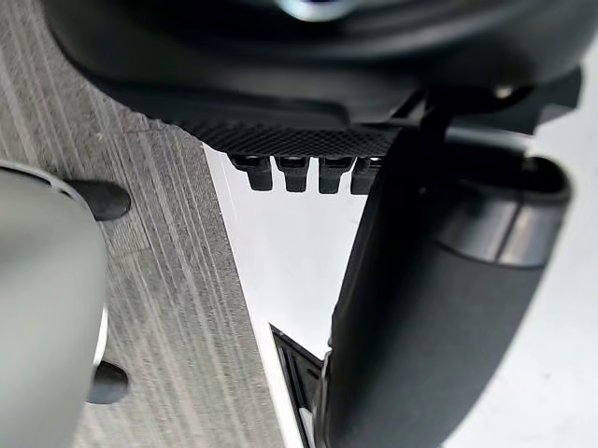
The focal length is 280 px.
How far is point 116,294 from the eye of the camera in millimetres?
516

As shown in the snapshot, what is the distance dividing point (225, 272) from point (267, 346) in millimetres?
191

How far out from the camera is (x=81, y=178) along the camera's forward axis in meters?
0.477

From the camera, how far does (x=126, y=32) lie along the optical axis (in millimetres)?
39

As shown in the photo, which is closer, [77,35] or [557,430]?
[77,35]

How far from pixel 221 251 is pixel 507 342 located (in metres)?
0.617

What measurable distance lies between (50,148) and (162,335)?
1.262 feet

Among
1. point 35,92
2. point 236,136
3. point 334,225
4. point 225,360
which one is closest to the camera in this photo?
point 236,136

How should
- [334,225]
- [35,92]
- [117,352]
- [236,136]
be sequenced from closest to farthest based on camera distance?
[236,136] → [334,225] → [35,92] → [117,352]

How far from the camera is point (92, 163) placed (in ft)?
1.585

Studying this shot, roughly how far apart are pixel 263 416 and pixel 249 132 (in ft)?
2.612

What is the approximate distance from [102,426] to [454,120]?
2.415ft

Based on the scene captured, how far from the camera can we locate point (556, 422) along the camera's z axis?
0.153m

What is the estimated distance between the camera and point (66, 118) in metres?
0.458

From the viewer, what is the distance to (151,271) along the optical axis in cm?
54.5

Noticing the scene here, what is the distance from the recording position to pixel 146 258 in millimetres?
538

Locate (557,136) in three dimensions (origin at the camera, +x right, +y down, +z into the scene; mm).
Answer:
(107, -45, 121)

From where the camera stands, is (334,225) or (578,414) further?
(334,225)

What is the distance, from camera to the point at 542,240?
0.037 m

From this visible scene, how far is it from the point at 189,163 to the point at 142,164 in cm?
8.2

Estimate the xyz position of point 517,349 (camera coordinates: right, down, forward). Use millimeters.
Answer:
(119, 65, 161)

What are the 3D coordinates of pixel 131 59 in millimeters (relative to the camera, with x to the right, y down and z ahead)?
(-28, -27, 42)

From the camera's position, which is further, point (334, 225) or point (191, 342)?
point (191, 342)
